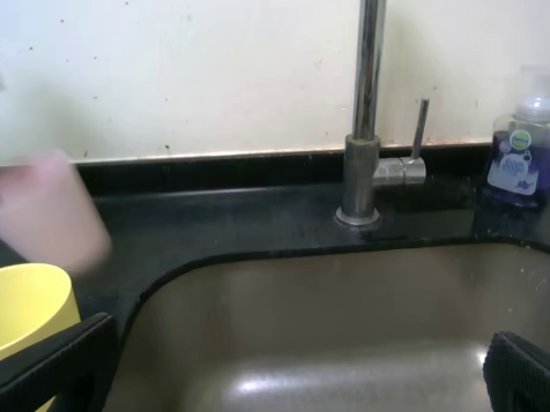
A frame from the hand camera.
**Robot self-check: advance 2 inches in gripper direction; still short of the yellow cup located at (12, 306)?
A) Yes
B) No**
A) Yes

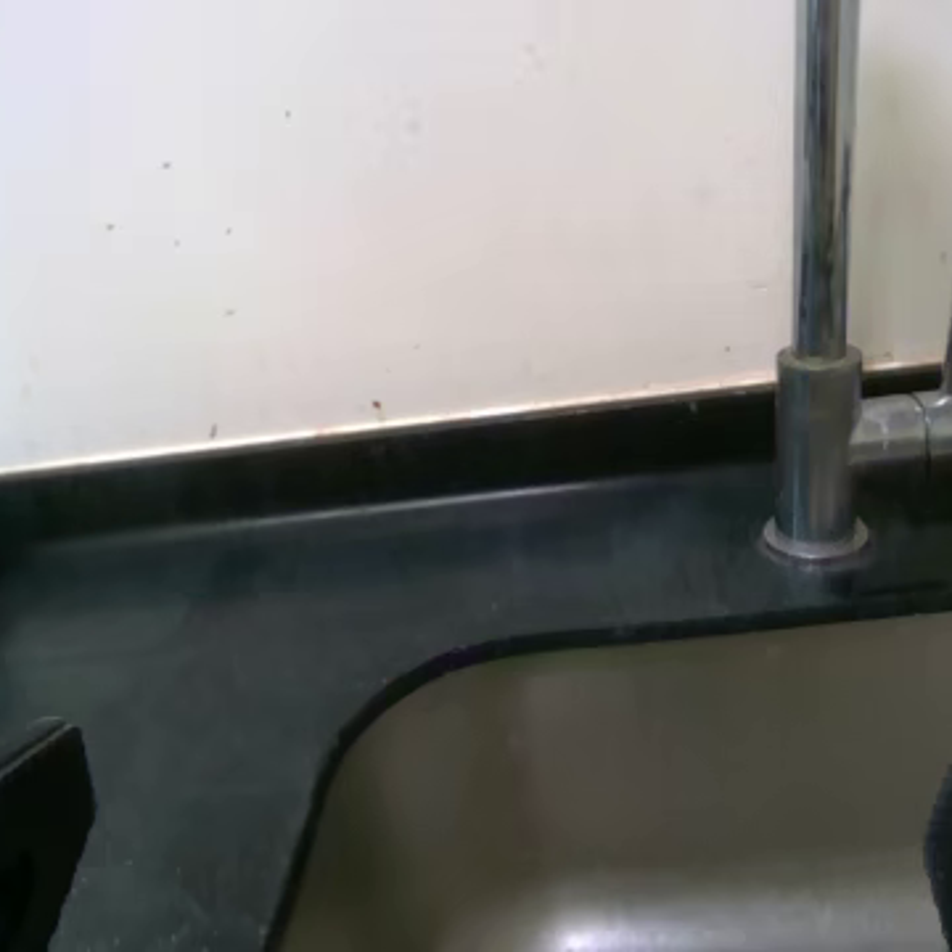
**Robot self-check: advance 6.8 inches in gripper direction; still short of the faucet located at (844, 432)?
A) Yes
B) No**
A) Yes

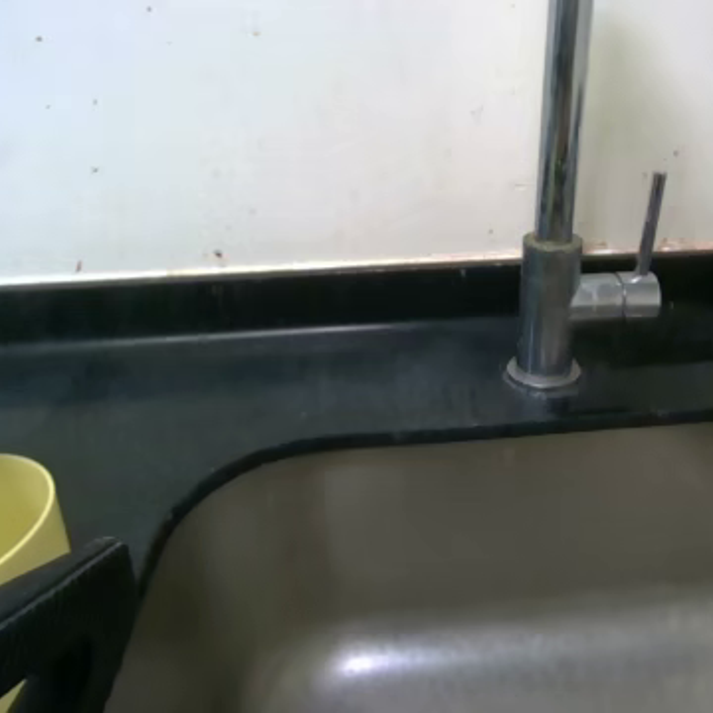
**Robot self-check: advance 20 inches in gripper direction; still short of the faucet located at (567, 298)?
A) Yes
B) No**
B) No

